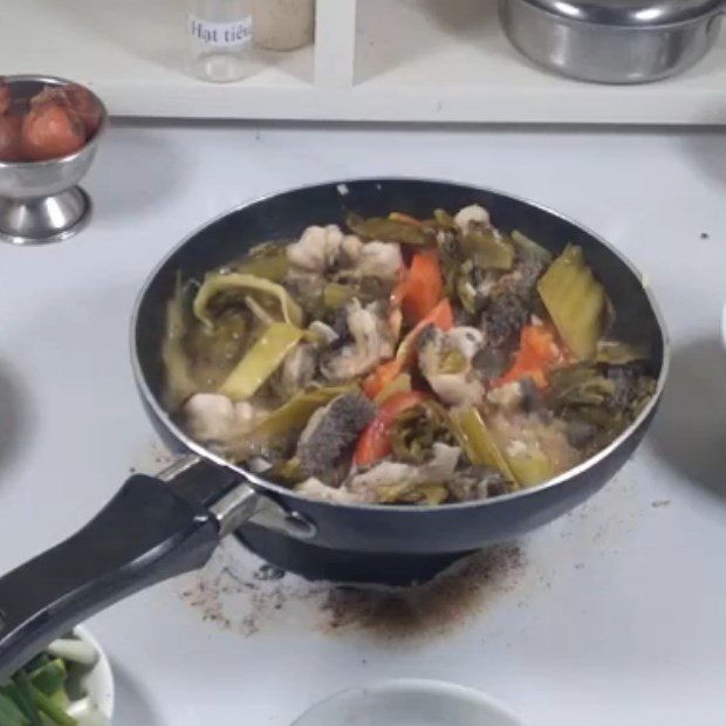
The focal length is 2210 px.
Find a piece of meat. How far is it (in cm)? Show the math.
Pixel: (404, 473)
Edge pixels: (343, 487), (458, 458)
Apparent size = sqrt((458 - 343)**2 + (487 - 458)**2) = 119 px
Actual size ~ 5.6 cm
Distance = focal length * actual size / apparent size = 2210 * 5.6 / 119 = 104.0 cm
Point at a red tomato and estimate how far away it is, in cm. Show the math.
Pixel: (382, 426)
Edge pixels: (357, 465), (410, 391)
Apparent size = sqrt((410 - 357)**2 + (465 - 391)**2) = 91 px
Actual size ~ 4.4 cm
Distance = focal length * actual size / apparent size = 2210 * 4.4 / 91 = 106.9 cm
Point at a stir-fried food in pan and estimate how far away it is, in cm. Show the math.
Pixel: (402, 360)
Edge pixels: (163, 356), (644, 367)
Apparent size = sqrt((644 - 163)**2 + (367 - 356)**2) = 481 px
Actual size ~ 24.4 cm
Distance = focal length * actual size / apparent size = 2210 * 24.4 / 481 = 112.1 cm
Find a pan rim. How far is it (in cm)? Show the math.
Pixel: (397, 508)
Edge pixels: (135, 354), (664, 372)
Apparent size = sqrt((664 - 135)**2 + (372 - 354)**2) = 529 px
Actual size ~ 24.7 cm
Distance = focal length * actual size / apparent size = 2210 * 24.7 / 529 = 103.2 cm
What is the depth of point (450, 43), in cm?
143.8
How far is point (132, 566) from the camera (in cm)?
94.1
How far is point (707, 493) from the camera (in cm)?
116.3
